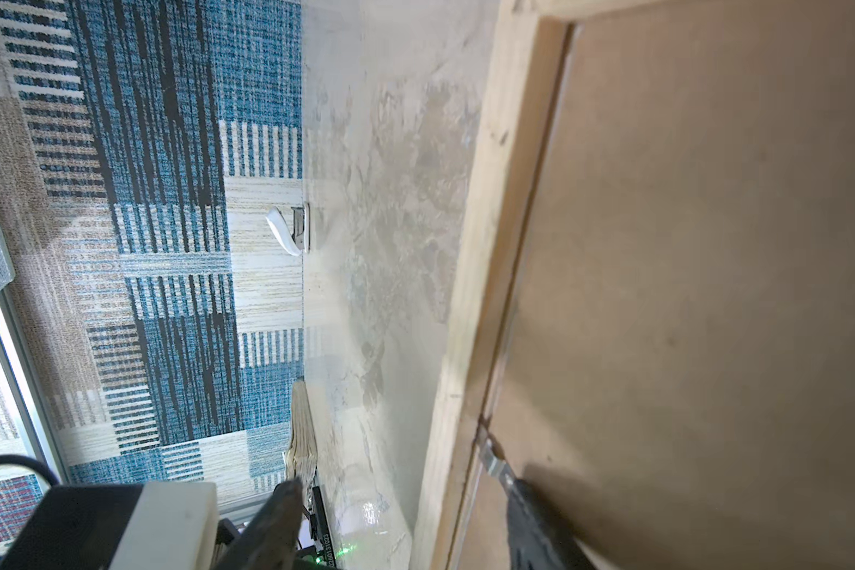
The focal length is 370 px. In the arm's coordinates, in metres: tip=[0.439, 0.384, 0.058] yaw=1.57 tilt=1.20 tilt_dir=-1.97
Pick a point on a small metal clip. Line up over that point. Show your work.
Small metal clip: at (493, 456)
Where the gripper would land: (502, 474)
Error right in the image ~ -0.004 m
Error up in the image ~ 0.003 m
Image right, in the arm's axes = (cos(yaw), sin(yaw)) = (cos(1.57), sin(1.57)) = (0.001, 1.000)
Image up, in the arm's axes = (-sin(yaw), cos(yaw)) = (-1.000, 0.001)
Move = error right * image right + error up * image up = -0.004 * (0.001, 1.000) + 0.003 * (-1.000, 0.001) = (-0.003, -0.004) m
Goal = tip + move = (0.439, 0.384) + (-0.003, -0.004) = (0.436, 0.380) m
Distance to move = sqrt((-0.003)**2 + (-0.004)**2) = 0.005 m
Lined up before the move (within 0.02 m)? 0.005 < 0.02, so yes
